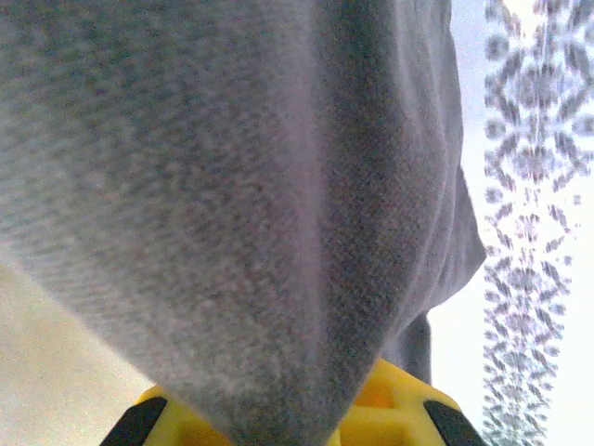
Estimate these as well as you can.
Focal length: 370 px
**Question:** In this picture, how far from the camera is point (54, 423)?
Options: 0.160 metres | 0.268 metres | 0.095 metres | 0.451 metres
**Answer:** 0.095 metres

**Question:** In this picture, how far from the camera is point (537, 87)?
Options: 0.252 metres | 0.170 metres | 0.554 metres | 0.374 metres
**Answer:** 0.252 metres

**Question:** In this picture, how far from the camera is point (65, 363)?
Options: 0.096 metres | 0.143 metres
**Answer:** 0.096 metres

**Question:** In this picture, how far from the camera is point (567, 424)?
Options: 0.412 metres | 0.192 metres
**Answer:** 0.412 metres

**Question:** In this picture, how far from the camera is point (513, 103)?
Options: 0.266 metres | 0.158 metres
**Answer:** 0.266 metres

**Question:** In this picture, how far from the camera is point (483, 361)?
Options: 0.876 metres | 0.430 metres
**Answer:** 0.430 metres

